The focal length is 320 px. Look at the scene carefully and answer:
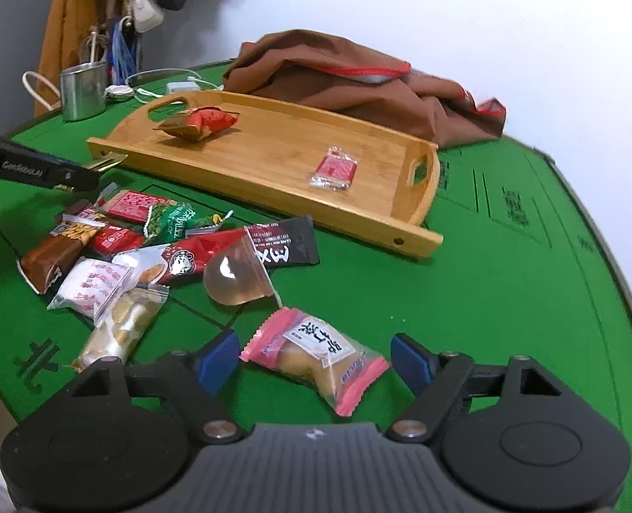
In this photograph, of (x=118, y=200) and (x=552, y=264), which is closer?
(x=118, y=200)

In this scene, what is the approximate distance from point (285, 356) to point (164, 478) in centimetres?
10.8

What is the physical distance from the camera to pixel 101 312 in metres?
0.152

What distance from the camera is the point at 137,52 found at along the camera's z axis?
719 millimetres

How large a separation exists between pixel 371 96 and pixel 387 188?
184 millimetres

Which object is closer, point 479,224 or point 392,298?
point 392,298

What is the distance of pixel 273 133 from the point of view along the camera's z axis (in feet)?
1.271

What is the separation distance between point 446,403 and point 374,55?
52.9 cm

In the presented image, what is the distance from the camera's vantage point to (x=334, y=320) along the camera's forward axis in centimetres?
19.9

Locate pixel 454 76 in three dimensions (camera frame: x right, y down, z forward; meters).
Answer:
(0.376, -0.489, 0.725)

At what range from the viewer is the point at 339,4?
2.354 ft

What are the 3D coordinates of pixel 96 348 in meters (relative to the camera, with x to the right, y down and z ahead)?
(-0.113, 0.048, 0.135)

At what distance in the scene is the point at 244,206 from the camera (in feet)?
0.905

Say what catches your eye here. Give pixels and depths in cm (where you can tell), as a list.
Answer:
- clear jelly cup (232,280)
- pink-wrapped pastry (320,356): 13.5 cm

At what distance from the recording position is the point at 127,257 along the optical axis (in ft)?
0.611

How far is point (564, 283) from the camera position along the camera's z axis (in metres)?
0.276

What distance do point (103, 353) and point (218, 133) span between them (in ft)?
1.019

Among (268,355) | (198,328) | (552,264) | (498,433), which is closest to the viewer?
(498,433)
